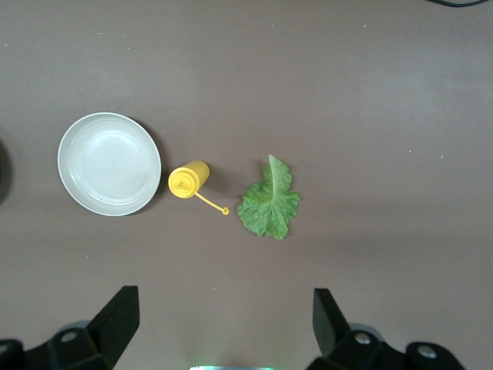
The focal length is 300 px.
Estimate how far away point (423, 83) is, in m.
0.556
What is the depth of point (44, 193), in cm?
60.1
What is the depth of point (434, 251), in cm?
62.0
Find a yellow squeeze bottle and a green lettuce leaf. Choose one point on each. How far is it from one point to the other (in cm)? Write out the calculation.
Yellow squeeze bottle: pixel (187, 179), depth ~ 44.1 cm
Green lettuce leaf: pixel (267, 208), depth ~ 58.5 cm
Difference in the image plane ~ 13.8 cm
Depth difference = 58.5 - 44.1 = 14.4 cm
Straight-line distance = sqrt(difference in the image plane**2 + depth difference**2) = sqrt(13.8**2 + 14.4**2) = 19.9 cm
